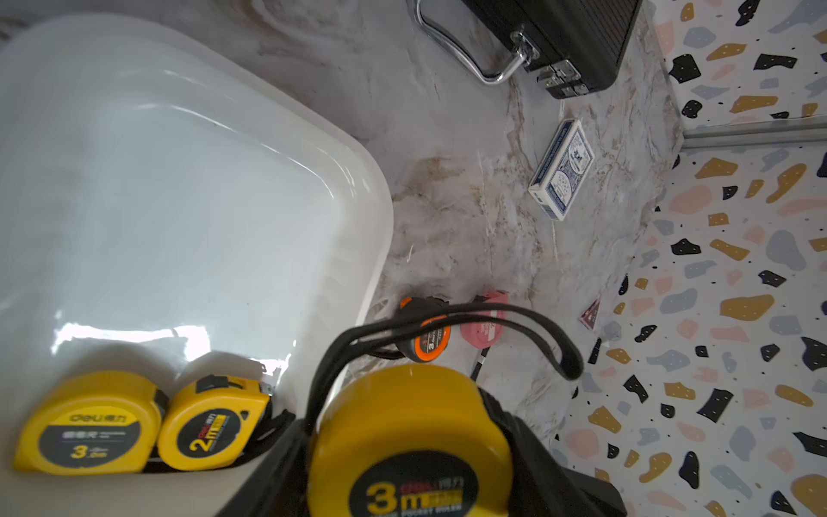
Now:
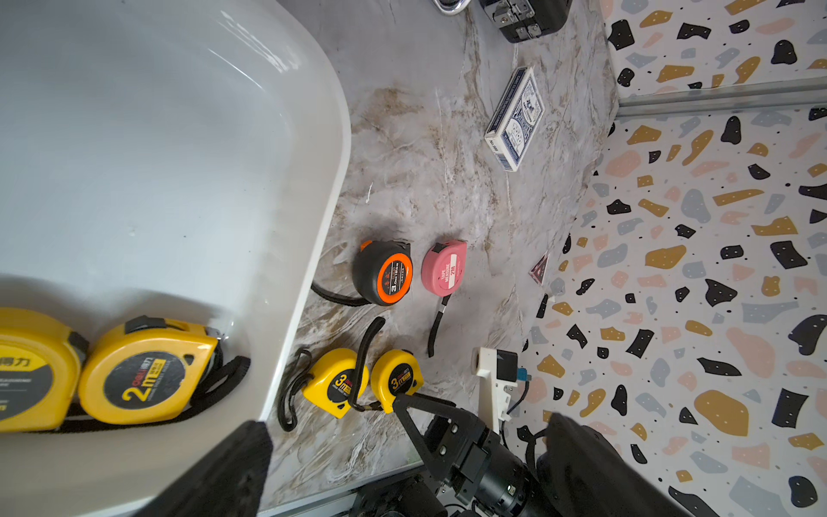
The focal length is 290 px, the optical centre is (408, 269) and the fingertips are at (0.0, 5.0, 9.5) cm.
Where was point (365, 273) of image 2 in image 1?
[403, 334]
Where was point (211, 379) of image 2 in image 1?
[262, 428]
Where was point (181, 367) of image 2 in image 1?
[238, 422]
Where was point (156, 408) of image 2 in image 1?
[216, 457]
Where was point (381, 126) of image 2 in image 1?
[424, 192]
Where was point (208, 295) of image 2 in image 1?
[262, 353]
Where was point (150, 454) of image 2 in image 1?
[209, 499]
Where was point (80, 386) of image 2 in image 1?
[159, 438]
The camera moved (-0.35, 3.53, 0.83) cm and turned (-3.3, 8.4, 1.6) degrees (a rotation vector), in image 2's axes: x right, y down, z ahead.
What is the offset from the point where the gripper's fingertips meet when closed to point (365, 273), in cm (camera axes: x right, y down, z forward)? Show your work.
Match in image 1: (403, 334)
Lens distortion: small, but non-square pixels can throw off triangulation
Depth ≈ 25.4 cm
Right of the camera = (x - centre x) · depth / focal length = (365 - 408) · 25.4 / 290 = -3.8 cm
Down from the camera = (y - centre y) · depth / focal length = (273 - 269) · 25.4 / 290 = 0.4 cm
Offset = (right, down, depth) - fingertips = (-3.8, 0.4, 25.4) - (0.0, 5.0, 9.5) = (-3.8, -4.6, 15.9) cm
Is that point where the fingertips would close? no
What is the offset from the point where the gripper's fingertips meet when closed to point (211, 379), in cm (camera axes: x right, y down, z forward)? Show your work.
Match in image 1: (262, 428)
Lens distortion: small, but non-square pixels can throw off triangulation
Depth ≈ 20.3 cm
Right of the camera ≈ -13.8 cm
Down from the camera ≈ 7.2 cm
Offset = (right, down, depth) - fingertips = (-13.8, 7.2, 20.3) - (0.0, 5.0, 9.5) = (-13.8, 2.2, 10.8) cm
Is that point where the fingertips would close? no
